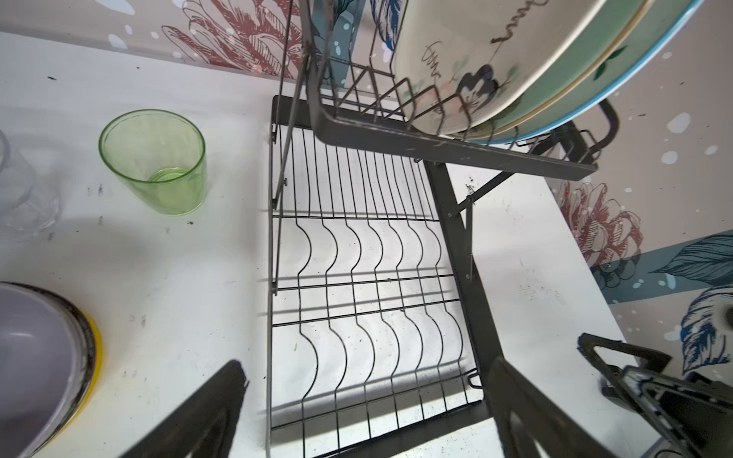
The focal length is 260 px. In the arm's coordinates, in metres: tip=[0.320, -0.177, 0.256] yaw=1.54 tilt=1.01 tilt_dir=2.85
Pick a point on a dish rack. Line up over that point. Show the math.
Dish rack: pixel (385, 347)
Going straight down, the gripper lands at: (283, 372)
Error right in the image ≈ 0.124 m
Error up in the image ≈ 0.026 m
Image right, in the arm's axes = (cos(yaw), sin(yaw)) = (cos(1.54), sin(1.54)) = (0.031, 1.000)
Image up, in the arm's axes = (-sin(yaw), cos(yaw)) = (-1.000, 0.031)
Move = error right × image right + error up × image up = 0.124 × (0.031, 1.000) + 0.026 × (-1.000, 0.031) = (-0.022, 0.125) m
New position = tip + move = (0.320, -0.177) + (-0.022, 0.125) = (0.298, -0.052) m
Distance to move = √((-0.022)² + 0.125²) = 0.127 m
Already lined up (within 0.02 m)? 0.127 ≥ 0.02, so no
